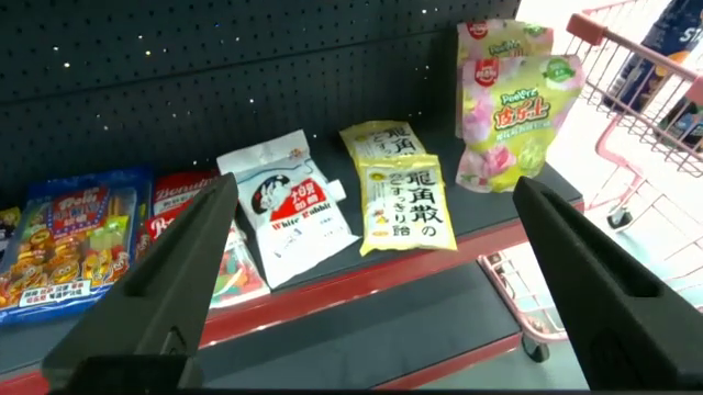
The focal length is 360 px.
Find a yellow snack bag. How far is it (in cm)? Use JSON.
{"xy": [403, 201], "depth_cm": 53.0}
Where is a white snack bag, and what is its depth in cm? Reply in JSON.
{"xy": [287, 198], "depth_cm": 50.9}
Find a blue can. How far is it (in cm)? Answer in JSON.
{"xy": [672, 37], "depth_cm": 48.1}
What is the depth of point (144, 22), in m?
0.45
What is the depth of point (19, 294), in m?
0.42
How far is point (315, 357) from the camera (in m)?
0.78
